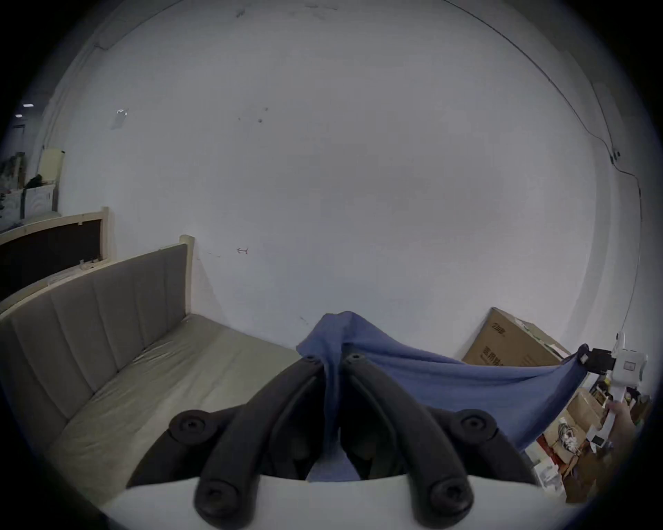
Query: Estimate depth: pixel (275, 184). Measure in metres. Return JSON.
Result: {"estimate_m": 0.692}
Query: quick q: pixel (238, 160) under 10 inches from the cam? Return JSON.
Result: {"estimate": false}
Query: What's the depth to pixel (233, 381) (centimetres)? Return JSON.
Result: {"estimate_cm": 56.6}
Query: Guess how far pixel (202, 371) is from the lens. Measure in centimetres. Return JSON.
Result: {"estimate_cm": 54.3}
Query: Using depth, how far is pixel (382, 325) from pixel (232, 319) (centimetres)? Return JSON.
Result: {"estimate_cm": 69.5}
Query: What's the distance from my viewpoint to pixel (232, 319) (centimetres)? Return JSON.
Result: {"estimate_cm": 83.8}
